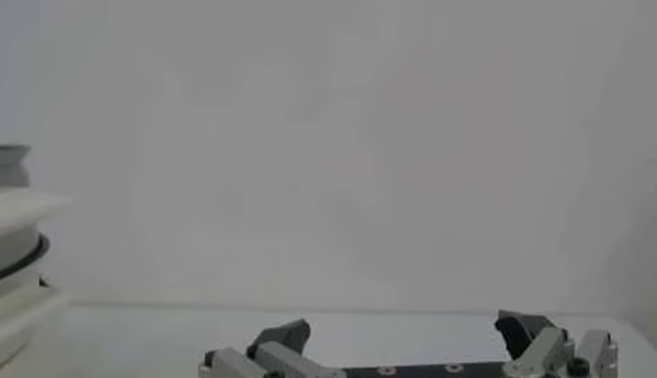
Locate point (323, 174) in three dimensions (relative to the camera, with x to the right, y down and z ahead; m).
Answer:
(-0.004, -0.016, 0.561)

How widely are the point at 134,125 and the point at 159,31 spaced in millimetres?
115

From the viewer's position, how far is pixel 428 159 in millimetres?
535

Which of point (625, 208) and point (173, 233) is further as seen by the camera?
point (173, 233)

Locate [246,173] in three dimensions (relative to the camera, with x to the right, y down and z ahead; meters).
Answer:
(-0.098, -0.018, 0.579)

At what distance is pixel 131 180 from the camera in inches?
23.91

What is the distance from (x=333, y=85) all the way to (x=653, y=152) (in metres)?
0.37

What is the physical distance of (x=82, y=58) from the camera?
1.947 feet

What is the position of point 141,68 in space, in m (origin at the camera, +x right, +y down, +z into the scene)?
(-0.219, -0.141, 0.582)

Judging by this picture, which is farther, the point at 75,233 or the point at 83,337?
the point at 75,233

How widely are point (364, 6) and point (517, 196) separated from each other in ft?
0.91

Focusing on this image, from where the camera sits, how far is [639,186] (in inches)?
19.48

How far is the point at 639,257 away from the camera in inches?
20.02

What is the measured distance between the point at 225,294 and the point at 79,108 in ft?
0.94

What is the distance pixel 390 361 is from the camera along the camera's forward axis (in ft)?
1.48

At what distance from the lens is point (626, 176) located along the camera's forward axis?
0.50 metres

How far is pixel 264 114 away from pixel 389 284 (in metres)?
0.26

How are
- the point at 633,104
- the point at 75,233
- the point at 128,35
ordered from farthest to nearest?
the point at 75,233 > the point at 128,35 > the point at 633,104

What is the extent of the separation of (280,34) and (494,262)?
1.203ft

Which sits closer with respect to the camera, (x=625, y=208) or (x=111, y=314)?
(x=625, y=208)

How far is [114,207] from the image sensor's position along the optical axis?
0.62 m

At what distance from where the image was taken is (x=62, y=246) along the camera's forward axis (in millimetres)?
639

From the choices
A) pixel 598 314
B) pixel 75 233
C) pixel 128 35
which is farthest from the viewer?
pixel 75 233
